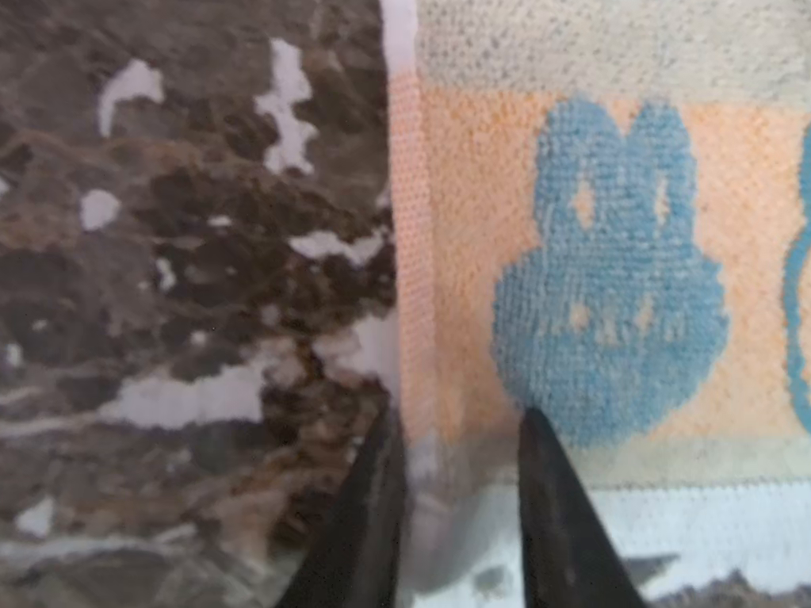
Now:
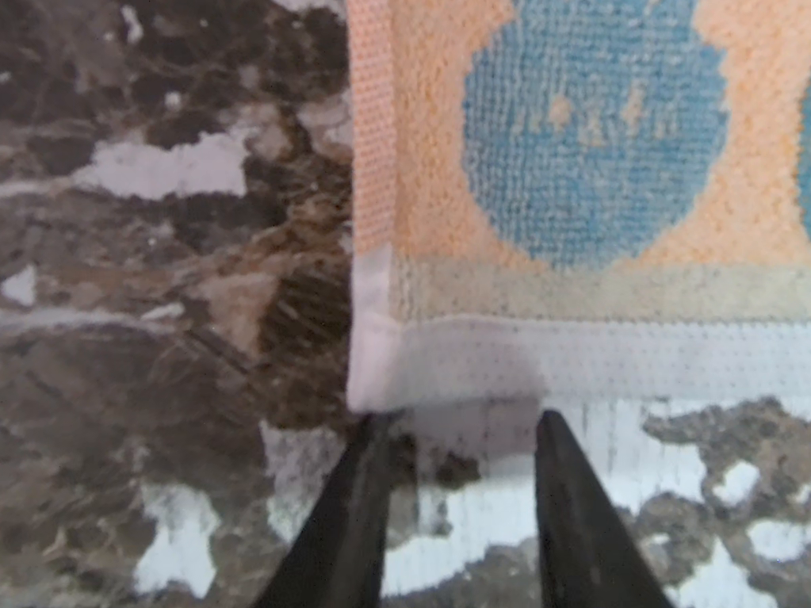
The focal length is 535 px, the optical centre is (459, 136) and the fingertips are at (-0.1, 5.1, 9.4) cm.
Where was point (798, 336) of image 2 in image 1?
[785, 494]
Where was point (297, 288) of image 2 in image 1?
[305, 503]
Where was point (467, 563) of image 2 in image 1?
out of view
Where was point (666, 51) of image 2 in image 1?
[674, 267]
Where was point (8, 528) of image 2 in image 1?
out of view
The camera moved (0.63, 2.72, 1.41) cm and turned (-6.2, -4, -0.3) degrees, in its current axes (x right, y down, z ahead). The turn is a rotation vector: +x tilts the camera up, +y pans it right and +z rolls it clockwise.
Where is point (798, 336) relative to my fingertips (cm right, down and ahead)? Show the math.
In image 1: (785, 494)
Lens distortion: small, but non-square pixels can throw off triangulation
Depth by eye ≈ 9.7 cm
Right of the camera ≈ 6.2 cm
Down from the camera ≈ 3.4 cm
Offset = (right, down, depth) − fingertips = (6.2, 3.4, 9.7) − (-0.1, 5.1, 9.4) = (6.3, -1.7, 0.3) cm
Would the fingertips close on that exact spot? no
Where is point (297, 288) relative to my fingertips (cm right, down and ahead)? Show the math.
In image 1: (305, 503)
Lens distortion: small, but non-square pixels can throw off triangulation
Depth by eye ≈ 9.1 cm
Right of the camera ≈ -2.7 cm
Down from the camera ≈ 2.4 cm
Offset = (right, down, depth) − fingertips = (-2.7, 2.4, 9.1) − (-0.1, 5.1, 9.4) = (-2.6, -2.7, -0.3) cm
Would the fingertips close on that exact spot? no
